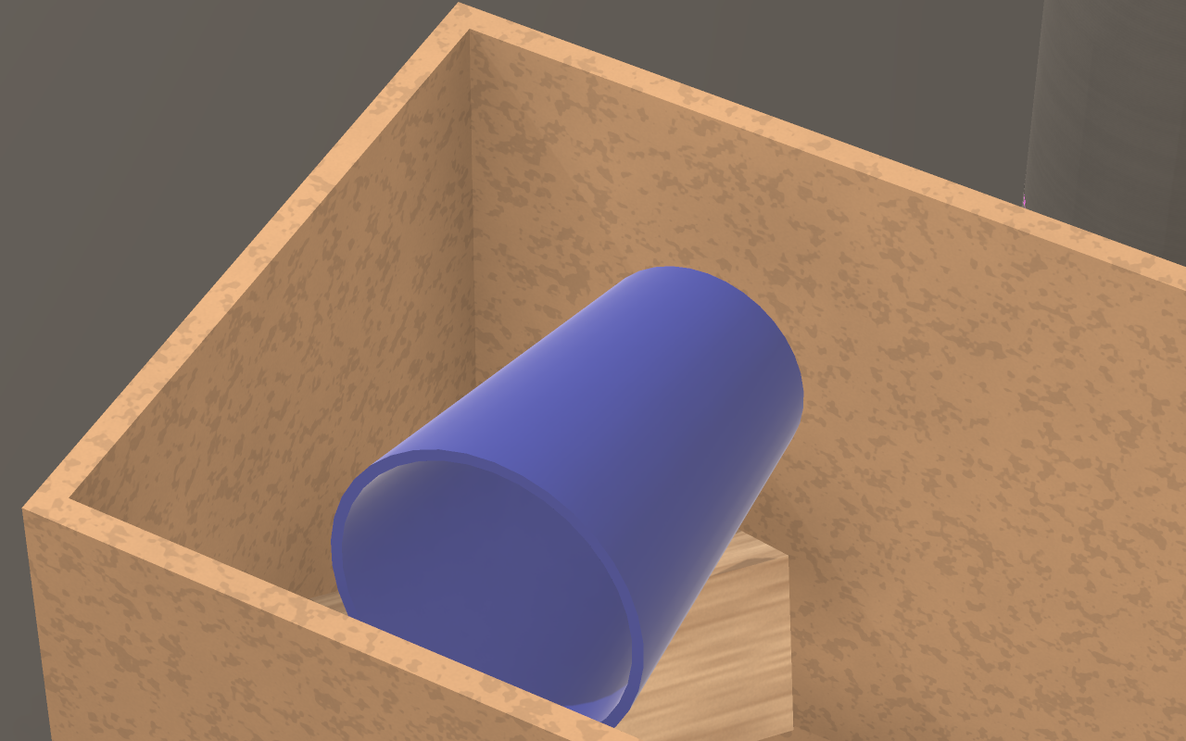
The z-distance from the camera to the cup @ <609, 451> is 1005 millimetres.
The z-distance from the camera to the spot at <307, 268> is 1071 millimetres.
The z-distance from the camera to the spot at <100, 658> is 1018 millimetres.
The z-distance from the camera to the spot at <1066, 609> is 1142 millimetres.
